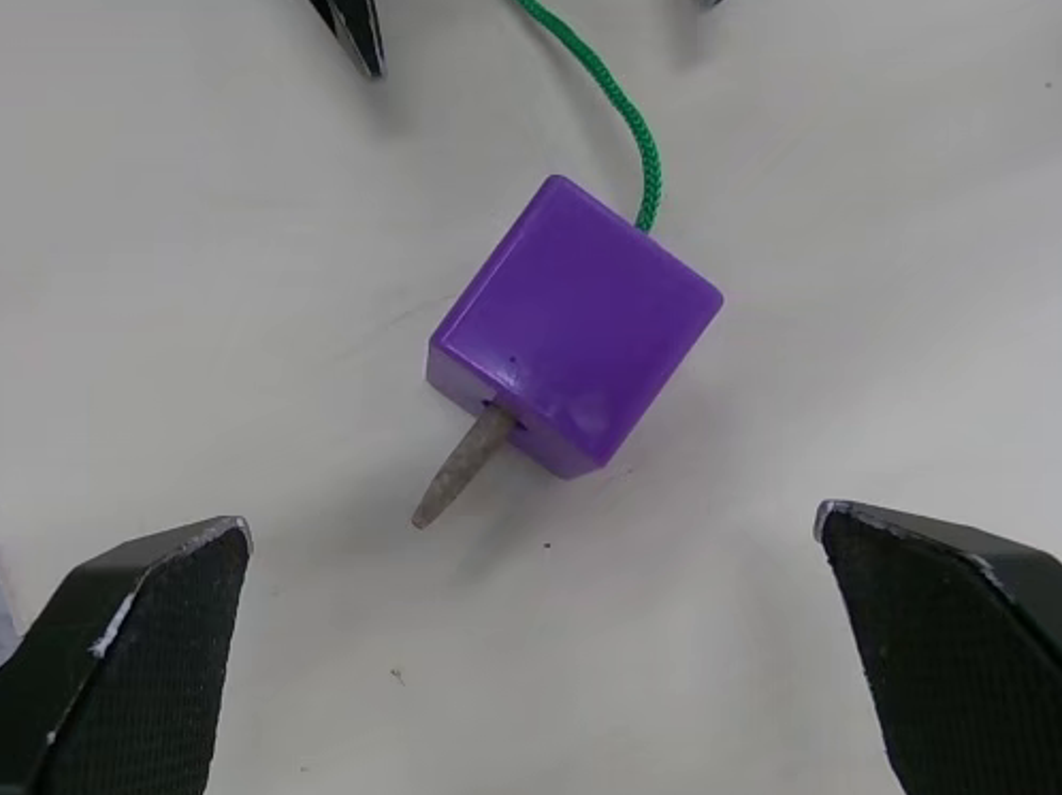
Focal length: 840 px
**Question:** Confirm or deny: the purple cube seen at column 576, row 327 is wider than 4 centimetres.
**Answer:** No

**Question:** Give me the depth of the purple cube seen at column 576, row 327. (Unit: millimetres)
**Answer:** 111

